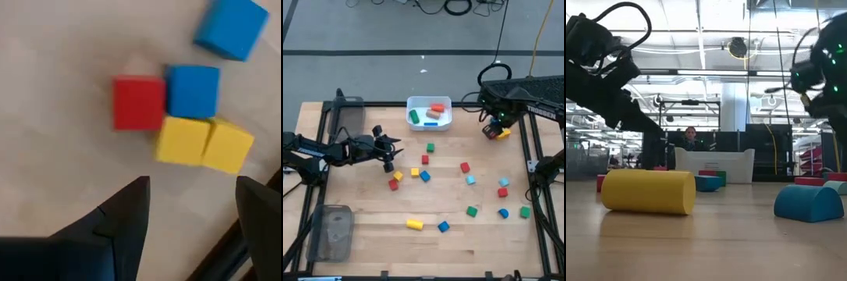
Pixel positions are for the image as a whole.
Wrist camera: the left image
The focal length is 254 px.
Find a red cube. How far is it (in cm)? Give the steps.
Position in the image: (138, 102)
Opposite edges: (112, 103), (164, 103)
Span in the image = 164 - 112 = 52 px
Physical span ≈ 3.0 cm
Distance from the camera = focal length × physical span / span in the image = 254 × 3.0 / 52 = 14.7 cm
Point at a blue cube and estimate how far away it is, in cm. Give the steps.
Position in the image: (193, 90)
Opposite edges: (165, 91), (218, 93)
Span in the image = √((218 - 165)² + (93 - 91)²) = 53 px
Physical span ≈ 3.2 cm
Distance from the camera = focal length × physical span / span in the image = 254 × 3.2 / 53 = 15.3 cm
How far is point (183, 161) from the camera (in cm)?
16.2
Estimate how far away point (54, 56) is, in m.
0.157
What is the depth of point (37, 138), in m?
0.171
